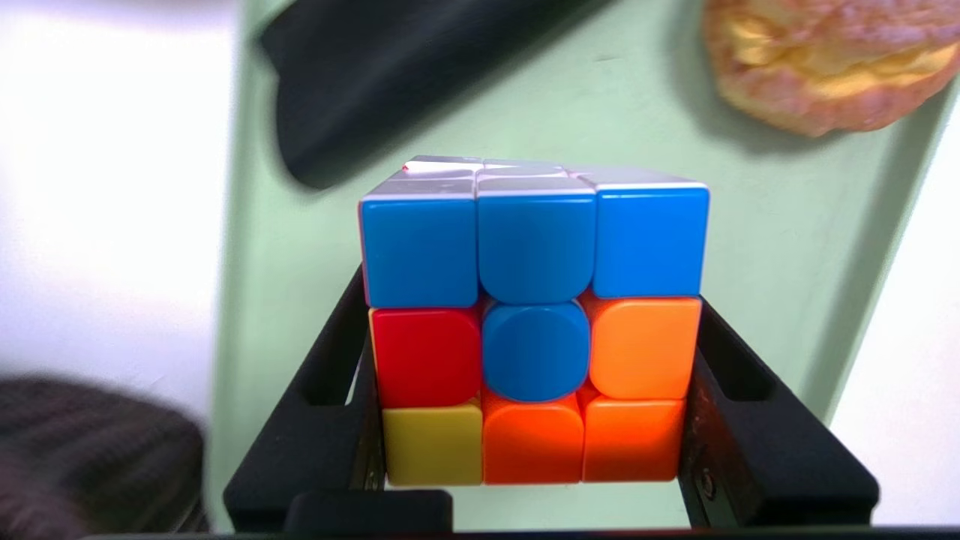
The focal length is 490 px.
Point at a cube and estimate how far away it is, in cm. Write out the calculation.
Location: (534, 322)
Edges: (483, 351), (588, 351)
Apparent span = 588 - 483 = 105 px
Real span ≈ 1.9 cm
Distance = focal length * real span / apparent span = 490 * 1.9 / 105 = 8.9 cm
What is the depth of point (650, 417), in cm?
9.5
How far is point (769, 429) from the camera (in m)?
0.078
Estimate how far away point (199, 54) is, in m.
0.228
